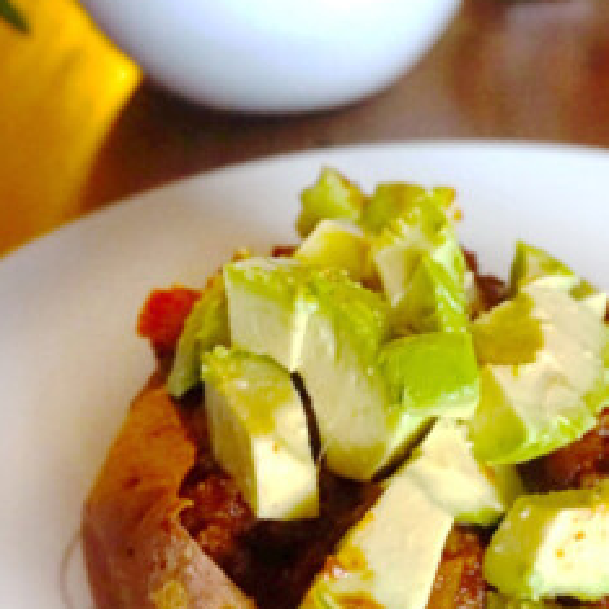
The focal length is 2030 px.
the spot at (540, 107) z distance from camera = 577 millimetres
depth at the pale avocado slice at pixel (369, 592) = 358 millimetres
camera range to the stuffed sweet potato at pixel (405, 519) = 363 millimetres
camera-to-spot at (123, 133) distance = 558 millimetres
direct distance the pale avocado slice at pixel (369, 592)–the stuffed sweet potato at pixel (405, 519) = 15 millimetres
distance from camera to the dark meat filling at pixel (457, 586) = 369 millimetres
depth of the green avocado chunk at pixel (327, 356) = 380 millimetres
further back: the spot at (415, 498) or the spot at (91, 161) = the spot at (91, 161)
